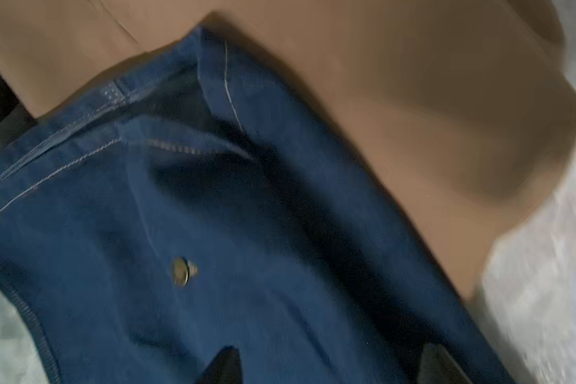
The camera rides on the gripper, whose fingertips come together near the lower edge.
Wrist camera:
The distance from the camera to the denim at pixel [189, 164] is 7.1 inches.
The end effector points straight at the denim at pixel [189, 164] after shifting 2.6 inches left and 0.3 inches up.
